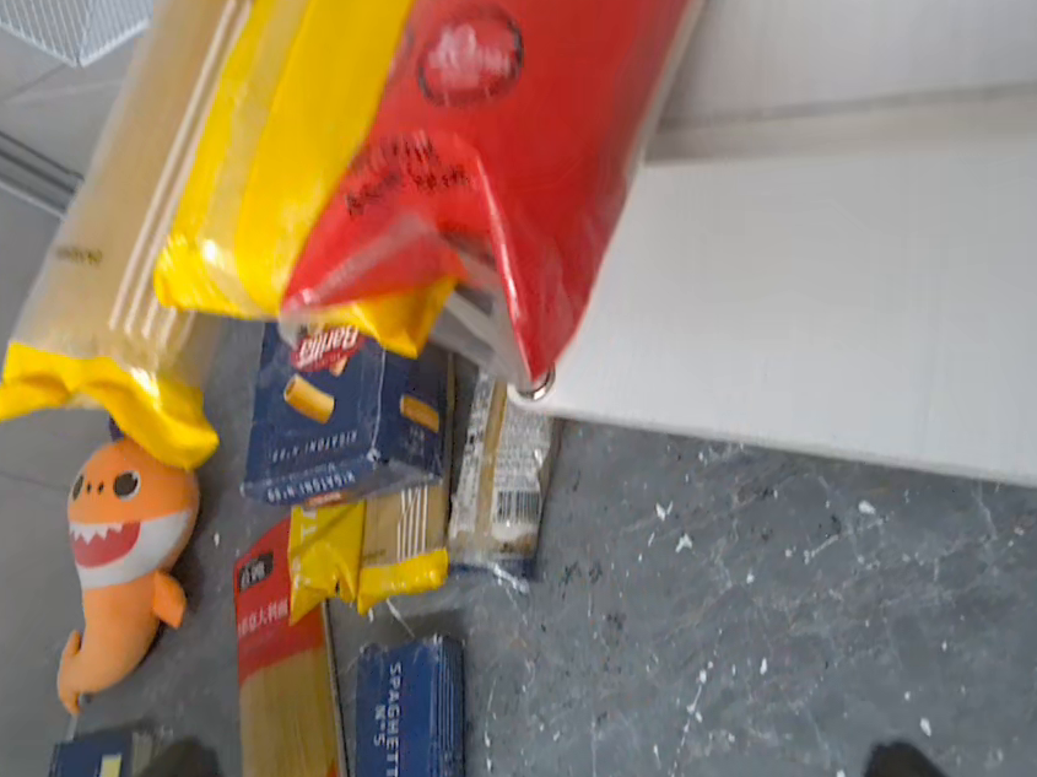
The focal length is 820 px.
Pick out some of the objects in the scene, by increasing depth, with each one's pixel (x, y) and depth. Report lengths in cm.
1. clear plastic pasta package: [505, 467]; 56.5 cm
2. blue pasta box: [338, 415]; 58.7 cm
3. clear plastic pasta package: [404, 551]; 58.7 cm
4. yellow pasta package: [365, 554]; 60.9 cm
5. orange shark toy: [131, 514]; 69.6 cm

